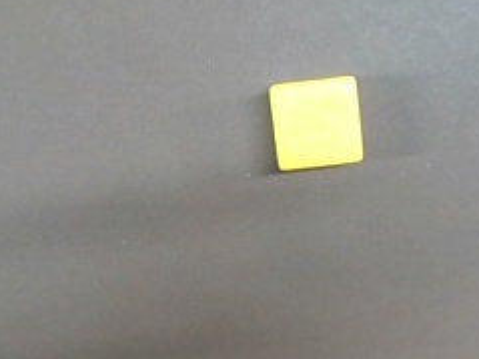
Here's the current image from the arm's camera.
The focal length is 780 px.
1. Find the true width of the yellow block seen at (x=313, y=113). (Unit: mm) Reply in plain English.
Best guess: 49 mm.
